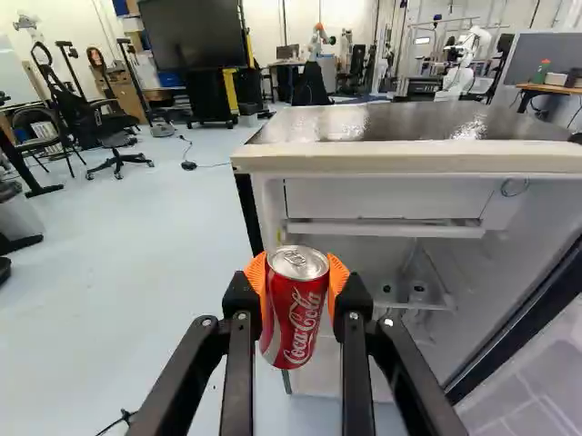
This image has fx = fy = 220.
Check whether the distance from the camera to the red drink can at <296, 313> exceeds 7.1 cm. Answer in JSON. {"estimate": true}
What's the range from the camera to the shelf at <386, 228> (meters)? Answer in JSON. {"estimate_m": 0.383}
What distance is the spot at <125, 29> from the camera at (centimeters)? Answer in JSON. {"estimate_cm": 323.1}
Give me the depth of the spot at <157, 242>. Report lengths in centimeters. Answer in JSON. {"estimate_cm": 139.3}
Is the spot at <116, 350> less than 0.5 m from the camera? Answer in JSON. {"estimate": false}
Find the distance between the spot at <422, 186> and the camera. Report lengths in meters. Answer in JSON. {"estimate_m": 0.338}
